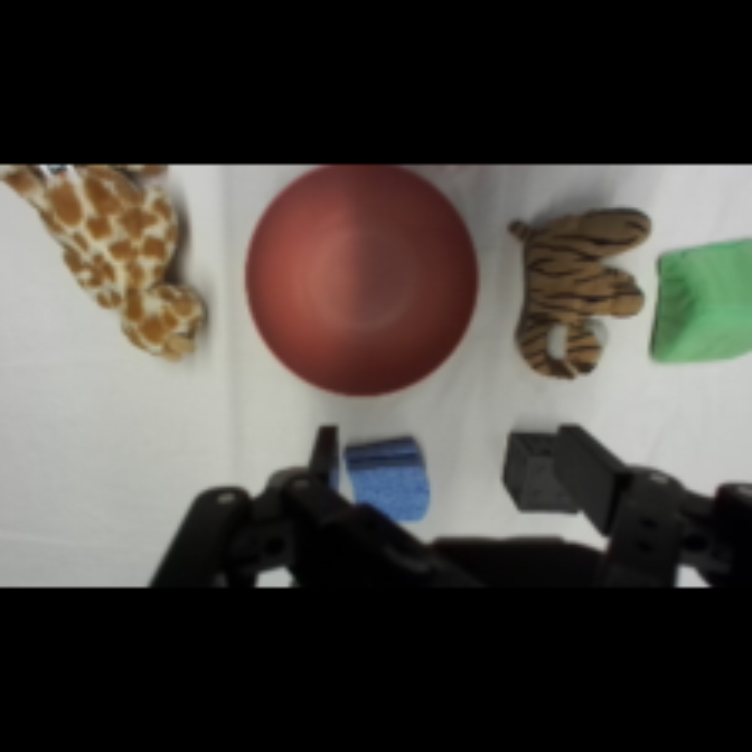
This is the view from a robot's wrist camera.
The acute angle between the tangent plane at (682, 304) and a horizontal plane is 81°.
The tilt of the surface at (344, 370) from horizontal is 65°.
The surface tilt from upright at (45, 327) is 90°.
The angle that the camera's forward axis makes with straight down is 17°.
